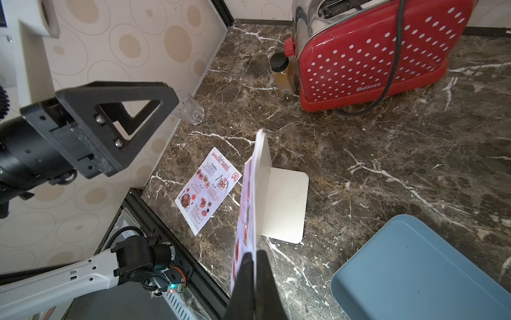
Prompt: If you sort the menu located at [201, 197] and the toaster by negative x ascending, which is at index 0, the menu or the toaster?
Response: the toaster

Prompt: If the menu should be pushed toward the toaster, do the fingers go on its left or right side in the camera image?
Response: left

